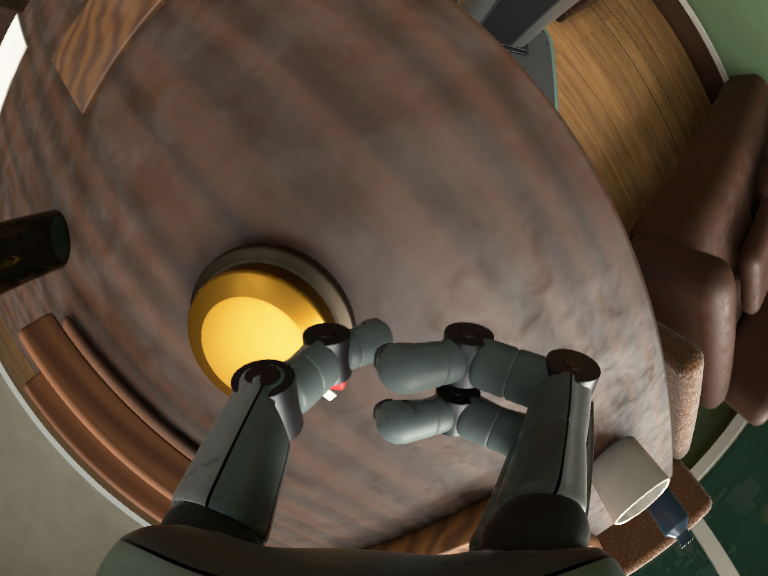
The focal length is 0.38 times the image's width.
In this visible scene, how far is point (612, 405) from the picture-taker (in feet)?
0.76

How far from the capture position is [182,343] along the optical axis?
0.20m

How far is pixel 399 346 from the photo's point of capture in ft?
0.27

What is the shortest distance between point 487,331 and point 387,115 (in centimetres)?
13.3

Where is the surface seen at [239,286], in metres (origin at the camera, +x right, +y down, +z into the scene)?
(-0.078, -0.001, 0.146)

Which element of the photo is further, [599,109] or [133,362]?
[599,109]

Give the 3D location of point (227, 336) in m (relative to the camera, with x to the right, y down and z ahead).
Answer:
(-0.092, 0.028, 0.154)

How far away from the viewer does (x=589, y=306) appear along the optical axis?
192 millimetres

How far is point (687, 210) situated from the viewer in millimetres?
550

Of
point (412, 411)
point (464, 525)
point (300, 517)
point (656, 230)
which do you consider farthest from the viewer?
point (656, 230)

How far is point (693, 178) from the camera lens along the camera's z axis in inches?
22.36

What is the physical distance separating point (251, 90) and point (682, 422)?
3.906ft

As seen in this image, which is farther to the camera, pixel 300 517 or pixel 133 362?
pixel 300 517

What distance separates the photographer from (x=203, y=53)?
12.8 cm

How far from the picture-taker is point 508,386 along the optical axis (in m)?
0.07

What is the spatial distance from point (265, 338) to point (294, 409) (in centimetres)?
8.6

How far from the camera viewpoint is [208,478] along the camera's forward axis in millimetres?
42

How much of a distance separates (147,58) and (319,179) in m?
0.18

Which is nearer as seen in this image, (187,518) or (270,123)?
(187,518)

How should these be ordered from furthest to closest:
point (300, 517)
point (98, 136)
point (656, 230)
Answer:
point (656, 230) > point (300, 517) > point (98, 136)

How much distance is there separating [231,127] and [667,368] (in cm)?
97.1

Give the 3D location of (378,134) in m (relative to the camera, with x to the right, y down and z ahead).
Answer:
(-0.003, -0.089, 0.154)

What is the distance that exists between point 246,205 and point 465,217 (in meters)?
0.14
